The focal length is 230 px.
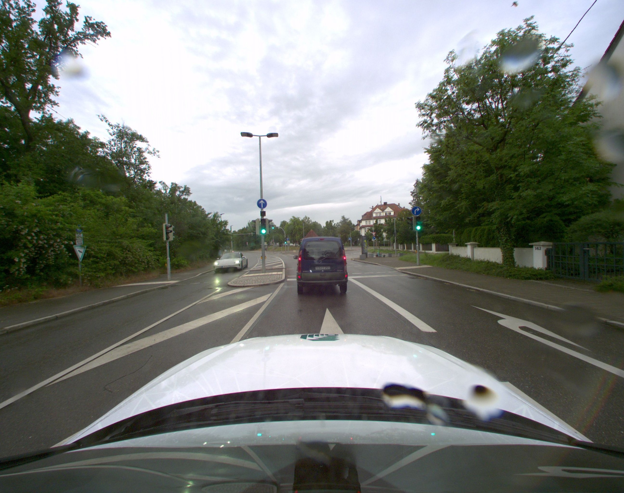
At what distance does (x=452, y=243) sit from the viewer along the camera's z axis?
14871 millimetres

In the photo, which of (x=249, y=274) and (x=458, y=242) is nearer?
(x=249, y=274)

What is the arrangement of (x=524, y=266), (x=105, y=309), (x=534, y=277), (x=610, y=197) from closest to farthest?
(x=105, y=309) → (x=534, y=277) → (x=524, y=266) → (x=610, y=197)

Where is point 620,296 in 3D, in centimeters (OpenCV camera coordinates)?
(720, 120, 552)

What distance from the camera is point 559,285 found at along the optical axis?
696 cm

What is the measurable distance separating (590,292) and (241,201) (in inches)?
555

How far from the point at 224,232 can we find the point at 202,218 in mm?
15892

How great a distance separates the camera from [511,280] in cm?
815

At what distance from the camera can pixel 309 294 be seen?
6981 millimetres

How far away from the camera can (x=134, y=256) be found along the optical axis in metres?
14.2

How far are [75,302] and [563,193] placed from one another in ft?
52.7

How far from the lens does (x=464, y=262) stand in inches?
478

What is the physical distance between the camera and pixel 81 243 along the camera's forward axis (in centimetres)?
1101

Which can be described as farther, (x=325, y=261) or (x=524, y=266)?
(x=524, y=266)

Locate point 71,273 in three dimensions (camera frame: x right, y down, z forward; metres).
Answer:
(-11.22, 1.27, 10.70)

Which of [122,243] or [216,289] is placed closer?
[216,289]

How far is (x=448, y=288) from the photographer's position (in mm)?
7854

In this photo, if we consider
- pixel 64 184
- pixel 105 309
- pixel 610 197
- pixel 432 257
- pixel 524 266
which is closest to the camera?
pixel 105 309

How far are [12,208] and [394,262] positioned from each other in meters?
19.7

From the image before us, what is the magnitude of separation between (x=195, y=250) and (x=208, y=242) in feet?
31.8

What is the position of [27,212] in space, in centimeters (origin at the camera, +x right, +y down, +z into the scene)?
(-986, -110, 796)

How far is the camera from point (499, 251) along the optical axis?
10.6 metres

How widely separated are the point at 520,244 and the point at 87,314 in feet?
49.8
